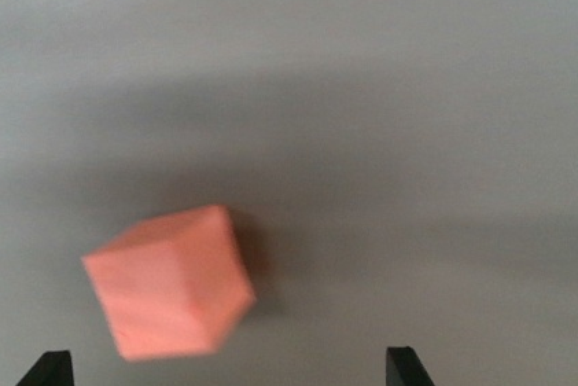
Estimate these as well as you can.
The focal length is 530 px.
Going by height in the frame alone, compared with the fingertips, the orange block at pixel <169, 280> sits higher.
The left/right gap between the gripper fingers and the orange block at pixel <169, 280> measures 35 millimeters to the left.
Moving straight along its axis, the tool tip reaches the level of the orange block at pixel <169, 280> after 95 millimeters.
